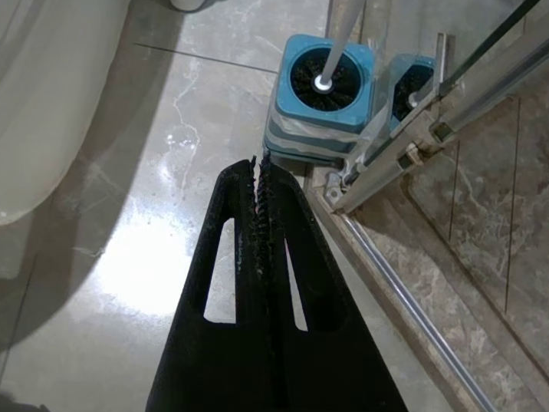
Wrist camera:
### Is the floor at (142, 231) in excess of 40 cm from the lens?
yes

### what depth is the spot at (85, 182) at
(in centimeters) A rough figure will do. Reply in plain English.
In this image, the depth of the spot at (85, 182) is roughly 66 cm.

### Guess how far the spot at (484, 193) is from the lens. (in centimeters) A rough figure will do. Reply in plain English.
The range from the camera to the spot at (484, 193) is 73 cm.

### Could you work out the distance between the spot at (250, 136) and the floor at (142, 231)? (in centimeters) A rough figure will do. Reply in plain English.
The actual distance between the spot at (250, 136) and the floor at (142, 231) is close to 20 cm.

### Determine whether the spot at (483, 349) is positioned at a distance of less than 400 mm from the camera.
no

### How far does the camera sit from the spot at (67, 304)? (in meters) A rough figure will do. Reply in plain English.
The distance between the lens and the spot at (67, 304) is 0.62 m.

